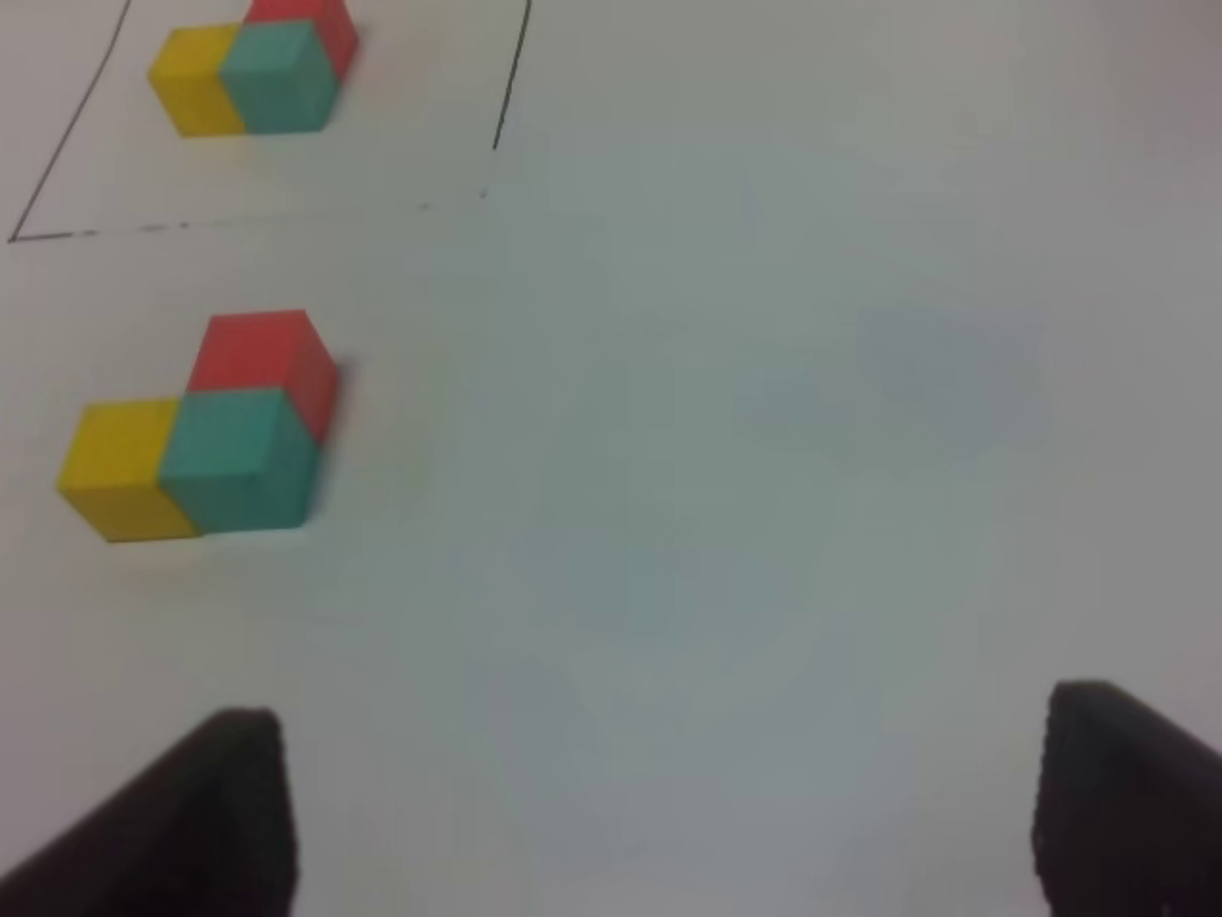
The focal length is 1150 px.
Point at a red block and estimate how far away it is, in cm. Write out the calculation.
Pixel: (260, 348)
Edges: (204, 334), (337, 388)
Size in the image = sqrt((337 - 204)^2 + (388 - 334)^2) = 144 px
Real size: about 5.4 cm
Depth = focal length * real size / size in the image = 1150 * 5.4 / 144 = 43.1 cm
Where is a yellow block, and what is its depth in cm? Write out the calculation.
Pixel: (107, 478)
Edges: (119, 404), (131, 539)
Size in the image = sqrt((131 - 119)^2 + (539 - 404)^2) = 136 px
Real size: about 5.1 cm
Depth = focal length * real size / size in the image = 1150 * 5.1 / 136 = 43.1 cm
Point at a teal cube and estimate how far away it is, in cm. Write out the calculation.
Pixel: (277, 75)
Edges: (224, 83), (333, 72)
Size in the image = sqrt((333 - 224)^2 + (83 - 72)^2) = 110 px
Real size: about 5.6 cm
Depth = focal length * real size / size in the image = 1150 * 5.6 / 110 = 58.5 cm
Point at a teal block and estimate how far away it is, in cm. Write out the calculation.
Pixel: (239, 463)
Edges: (160, 464), (318, 456)
Size in the image = sqrt((318 - 160)^2 + (464 - 456)^2) = 158 px
Real size: about 6.0 cm
Depth = focal length * real size / size in the image = 1150 * 6.0 / 158 = 43.7 cm
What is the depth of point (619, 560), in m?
0.406
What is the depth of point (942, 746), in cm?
34.8
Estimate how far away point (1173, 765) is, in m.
0.097
